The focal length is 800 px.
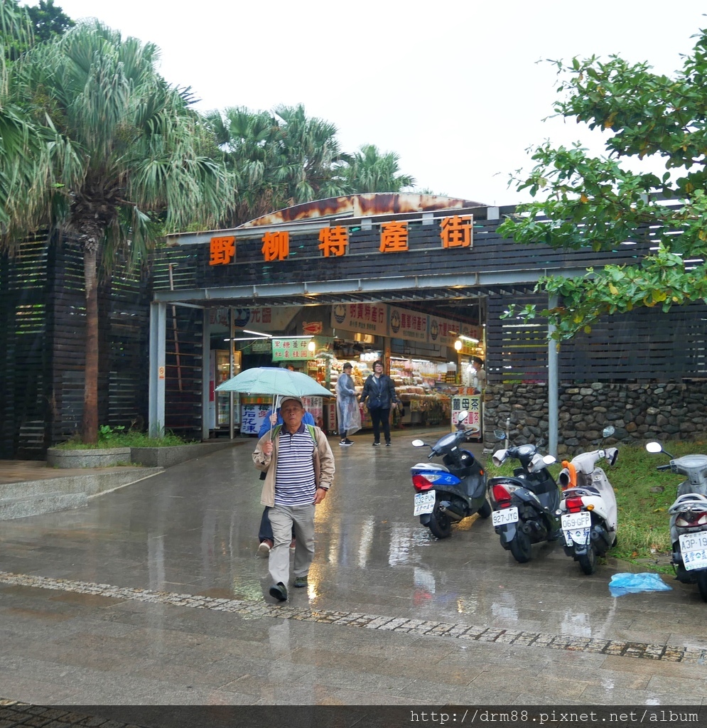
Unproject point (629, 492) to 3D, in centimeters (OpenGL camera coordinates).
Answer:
(359, -167, -1034)

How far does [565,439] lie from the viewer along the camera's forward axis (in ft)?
42.9

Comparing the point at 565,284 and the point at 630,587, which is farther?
the point at 565,284

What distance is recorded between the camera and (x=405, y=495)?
37.0 ft

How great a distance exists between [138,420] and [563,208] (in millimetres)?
9958

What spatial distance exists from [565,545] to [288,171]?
901 inches

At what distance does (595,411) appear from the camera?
12.9m

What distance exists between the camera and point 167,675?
4691mm

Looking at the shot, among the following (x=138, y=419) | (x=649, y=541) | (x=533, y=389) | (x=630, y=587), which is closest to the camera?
(x=630, y=587)

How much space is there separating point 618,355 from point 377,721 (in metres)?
9.97

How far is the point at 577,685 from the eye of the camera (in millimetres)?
4406

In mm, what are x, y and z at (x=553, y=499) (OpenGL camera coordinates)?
(2071, -1404, -8250)

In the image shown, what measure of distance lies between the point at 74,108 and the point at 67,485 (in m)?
5.96

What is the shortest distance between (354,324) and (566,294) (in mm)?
10437

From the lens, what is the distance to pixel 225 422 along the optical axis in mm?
17797

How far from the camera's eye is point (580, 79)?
942cm

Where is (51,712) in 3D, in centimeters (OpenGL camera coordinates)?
(-158, -182, -415)

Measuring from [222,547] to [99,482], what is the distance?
180 inches

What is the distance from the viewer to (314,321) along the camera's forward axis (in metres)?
18.6

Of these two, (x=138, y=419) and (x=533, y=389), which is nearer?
(x=533, y=389)

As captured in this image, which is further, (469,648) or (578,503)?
(578,503)

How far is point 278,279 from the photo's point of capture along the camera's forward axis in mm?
14945

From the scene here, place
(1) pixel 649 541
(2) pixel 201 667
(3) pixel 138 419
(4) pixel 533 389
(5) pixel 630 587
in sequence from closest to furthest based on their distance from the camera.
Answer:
(2) pixel 201 667 → (5) pixel 630 587 → (1) pixel 649 541 → (4) pixel 533 389 → (3) pixel 138 419
